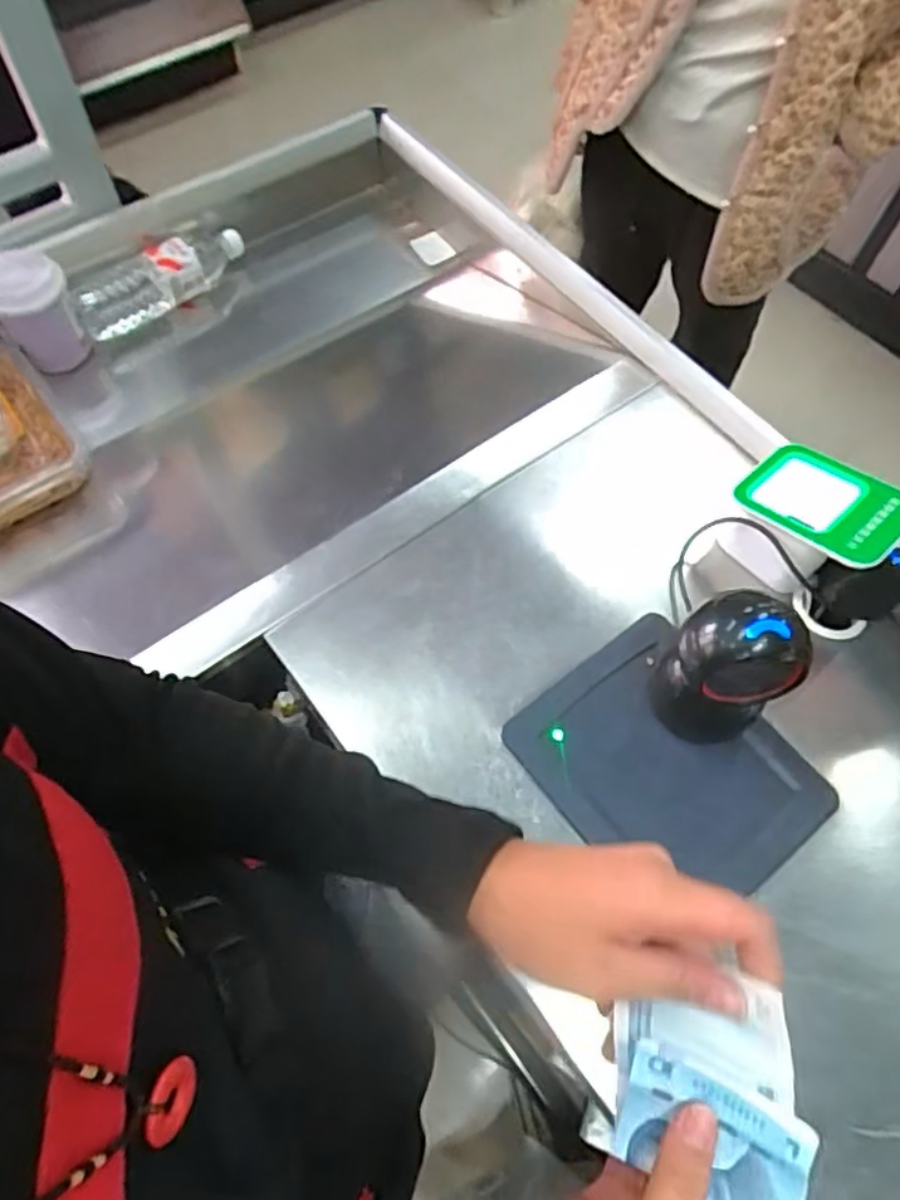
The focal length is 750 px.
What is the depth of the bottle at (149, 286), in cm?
94.4
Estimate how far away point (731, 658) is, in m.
0.570
